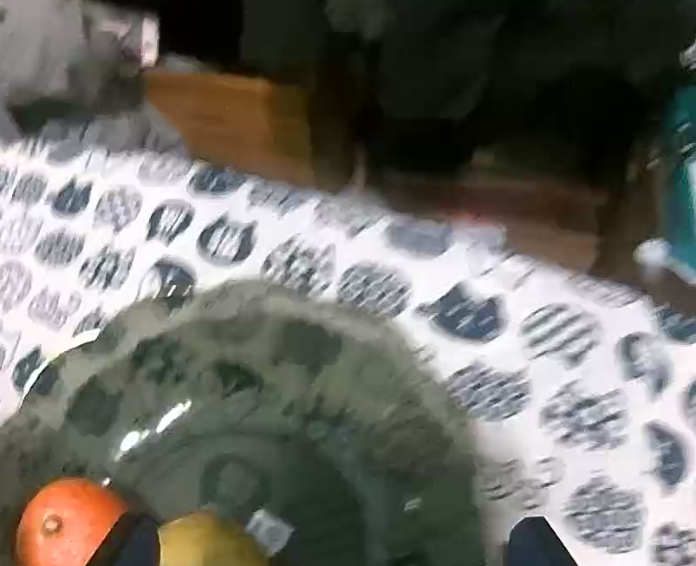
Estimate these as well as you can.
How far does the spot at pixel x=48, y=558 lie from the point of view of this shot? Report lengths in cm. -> 17.5 cm
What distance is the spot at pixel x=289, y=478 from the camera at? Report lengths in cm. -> 24.5 cm
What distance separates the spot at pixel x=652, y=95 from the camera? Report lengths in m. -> 0.445 m
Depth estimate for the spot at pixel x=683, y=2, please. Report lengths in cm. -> 36.0 cm
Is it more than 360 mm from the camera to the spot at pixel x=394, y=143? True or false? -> True
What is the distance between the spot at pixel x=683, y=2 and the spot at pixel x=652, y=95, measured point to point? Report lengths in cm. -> 11.0 cm
